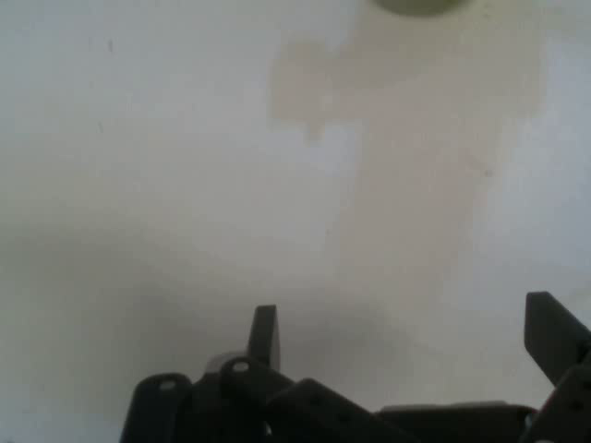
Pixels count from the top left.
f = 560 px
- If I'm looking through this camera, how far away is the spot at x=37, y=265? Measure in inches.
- 14.3 inches, roughly.
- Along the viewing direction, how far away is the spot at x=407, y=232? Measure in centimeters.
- About 34.4 centimeters.
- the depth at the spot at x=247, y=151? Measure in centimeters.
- Estimated at 35.0 centimeters.
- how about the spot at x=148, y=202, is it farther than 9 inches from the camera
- Yes
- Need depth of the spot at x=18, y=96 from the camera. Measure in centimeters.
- It's about 36.0 centimeters away.
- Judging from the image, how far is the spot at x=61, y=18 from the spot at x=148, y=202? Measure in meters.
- It's about 0.128 meters.
